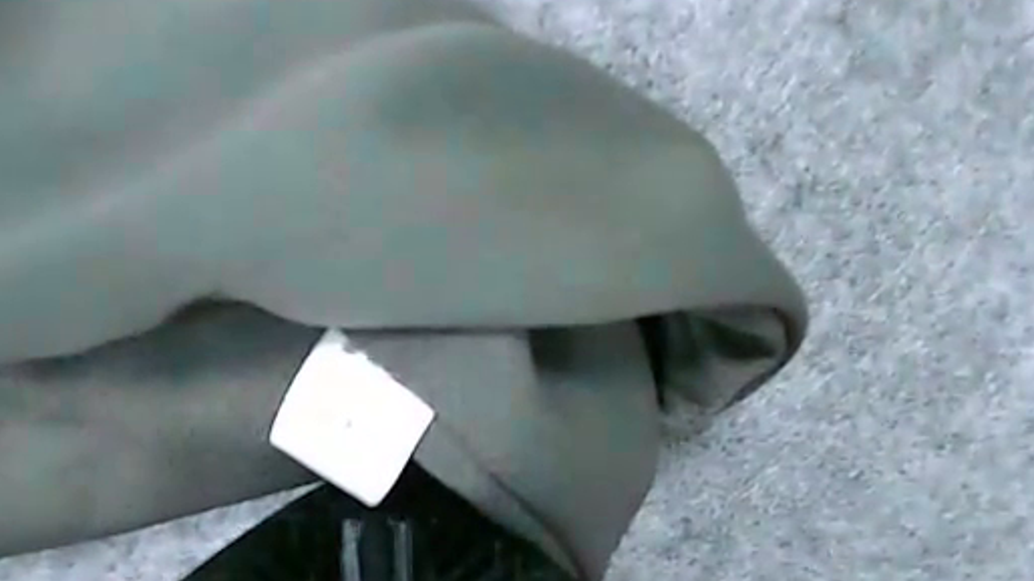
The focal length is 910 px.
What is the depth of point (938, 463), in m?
0.15
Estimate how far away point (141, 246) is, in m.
0.12
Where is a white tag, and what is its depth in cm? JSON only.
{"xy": [349, 415], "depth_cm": 13.6}
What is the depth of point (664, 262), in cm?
12.6
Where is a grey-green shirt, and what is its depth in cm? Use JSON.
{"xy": [206, 175], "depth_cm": 12.1}
